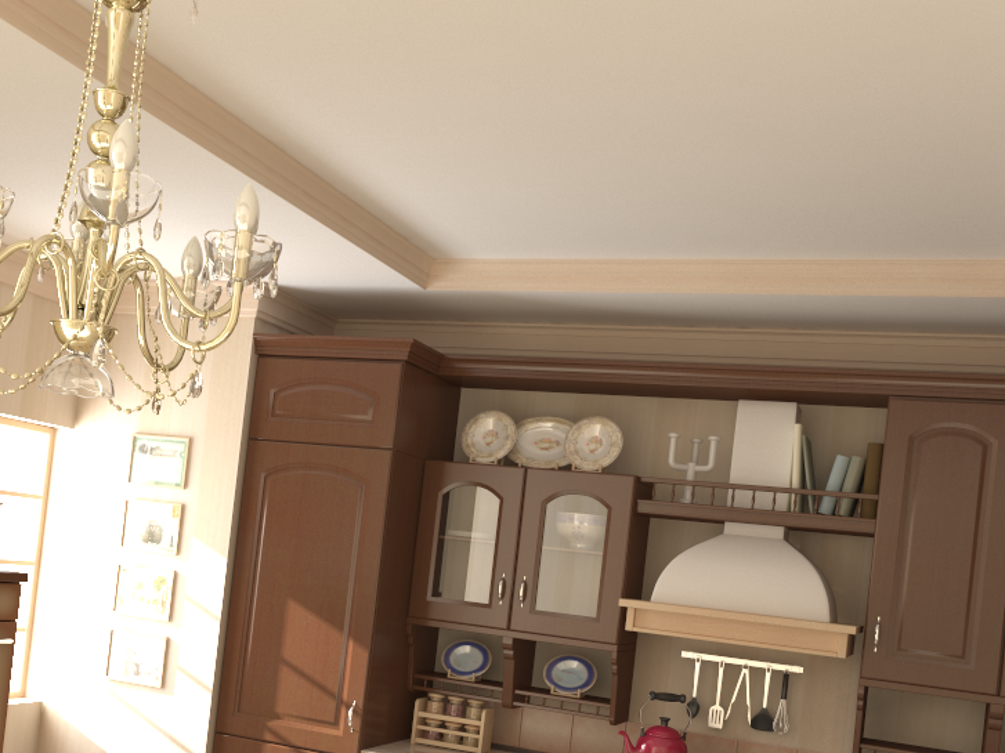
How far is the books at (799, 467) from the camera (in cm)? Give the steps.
Edges: (798, 422), (798, 512)
True size ≈ 31.2 cm
Apparent size = 512 − 422 = 90 px
Focal length ≈ 1230 px
Distance from the camera = focal length × true size ÷ apparent size = 1230 × 31.2 ÷ 90 = 426.4 cm
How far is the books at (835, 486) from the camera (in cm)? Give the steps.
Edges: (843, 454), (825, 515)
True size ≈ 21.6 cm
Apparent size = √((843 − 825)² + (515 − 454)²) = 64 px
Distance from the camera = focal length × true size ÷ apparent size = 1230 × 21.6 ÷ 64 = 415.1 cm
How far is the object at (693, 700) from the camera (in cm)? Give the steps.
Edges: (694, 659), (693, 719)
True size ≈ 21.7 cm
Apparent size = √((694 − 693)² + (719 − 659)²) = 60 px
Distance from the camera = focal length × true size ÷ apparent size = 1230 × 21.7 ÷ 60 = 444.9 cm
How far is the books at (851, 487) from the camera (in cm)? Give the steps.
Edges: (859, 456), (843, 516)
True size ≈ 21.3 cm
Apparent size = √((859 − 843)² + (516 − 456)²) = 62 px
Distance from the camera = focal length × true size ÷ apparent size = 1230 × 21.3 ÷ 62 = 422.6 cm
